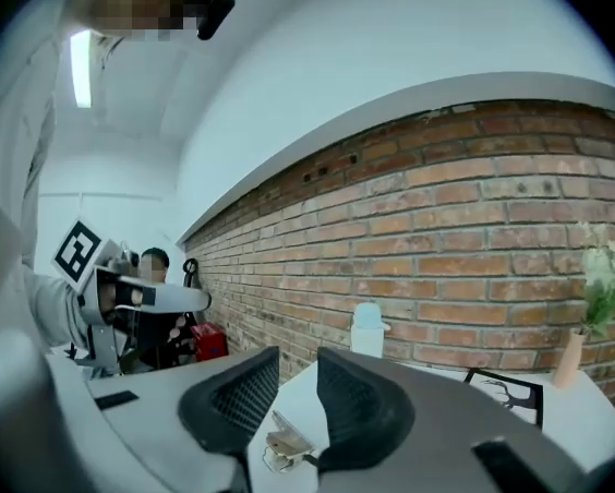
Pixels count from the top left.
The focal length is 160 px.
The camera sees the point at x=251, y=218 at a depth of 87.4 cm.
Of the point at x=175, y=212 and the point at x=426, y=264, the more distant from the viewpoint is the point at x=175, y=212.
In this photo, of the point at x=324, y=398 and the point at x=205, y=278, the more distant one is the point at x=205, y=278.
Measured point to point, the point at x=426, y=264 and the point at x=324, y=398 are 40.7 cm apart.
